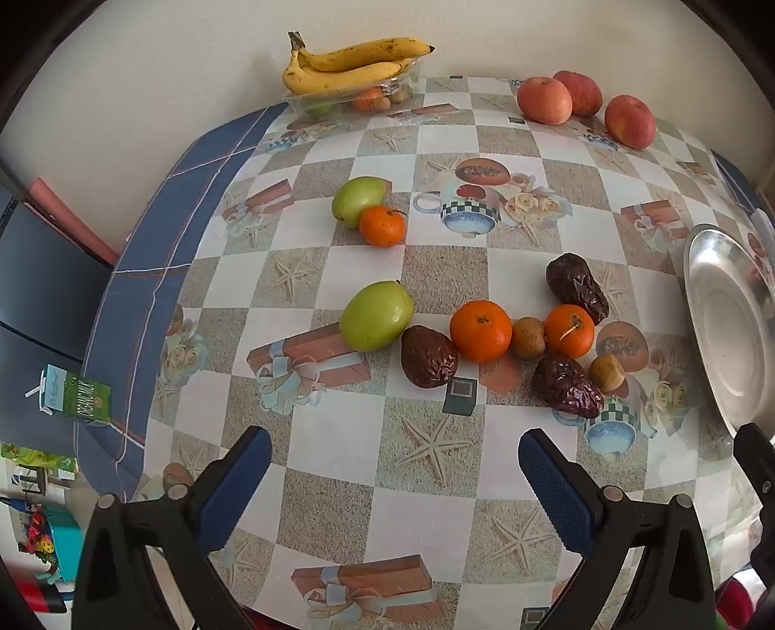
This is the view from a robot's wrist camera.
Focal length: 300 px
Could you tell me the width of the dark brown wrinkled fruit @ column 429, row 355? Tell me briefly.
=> Around 3.3 centimeters, I'd say.
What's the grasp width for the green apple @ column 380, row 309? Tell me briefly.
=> 4.8 centimeters wide.
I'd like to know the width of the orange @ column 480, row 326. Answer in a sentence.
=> It's about 3.8 centimeters across.
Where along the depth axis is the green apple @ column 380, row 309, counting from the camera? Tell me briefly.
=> Approximately 17.7 centimeters.
